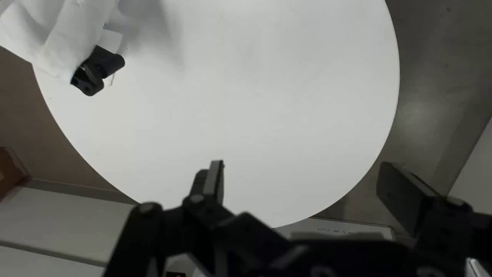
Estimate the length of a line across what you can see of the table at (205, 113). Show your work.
Actual size ≈ 90.6 cm
Edges: (51, 113), (395, 113)
Apparent size = 395 − 51 = 344 px
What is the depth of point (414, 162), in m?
1.47
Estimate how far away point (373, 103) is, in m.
0.61
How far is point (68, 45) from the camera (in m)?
0.41
